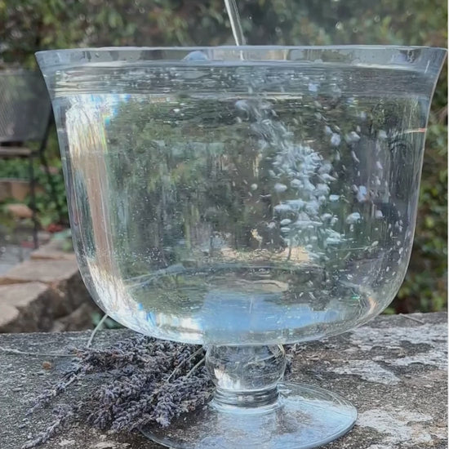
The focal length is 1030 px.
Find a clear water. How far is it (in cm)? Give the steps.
Position in the image: (243, 195)
Opposite edges: (70, 192), (416, 198)
Size in the image = √((416 − 70)² + (198 − 192)²) = 346 px
Actual size ≈ 18.0 cm
Distance from the camera = focal length × actual size ÷ size in the image = 1030 × 18.0 ÷ 346 = 53.6 cm
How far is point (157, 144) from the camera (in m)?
0.526
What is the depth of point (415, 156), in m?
0.557
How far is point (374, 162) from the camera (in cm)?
53.8
